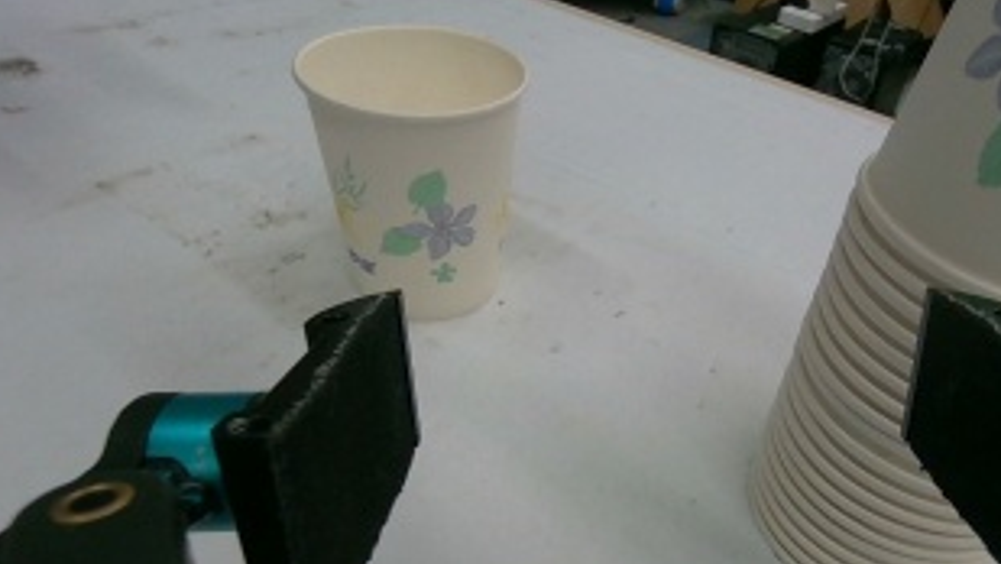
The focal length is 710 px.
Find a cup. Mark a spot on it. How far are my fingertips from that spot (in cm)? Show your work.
Where the fingertips would meet: pixel (660, 413), depth ~ 11.2 cm
Cup: pixel (413, 89), depth ~ 25.0 cm
Forward = object depth - fingertip depth = 25.0 - 11.2 = 13.8 cm
Right of the fingertips ~ -7.7 cm
Down from the fingertips ~ -10.7 cm
Distance = sqrt(forward**2 + right**2 + down**2) = sqrt(13.8**2 + (-7.7)**2 + (-10.7)**2) = 19.1 cm
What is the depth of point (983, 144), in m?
0.120
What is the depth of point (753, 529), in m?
0.202
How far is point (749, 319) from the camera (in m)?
0.276
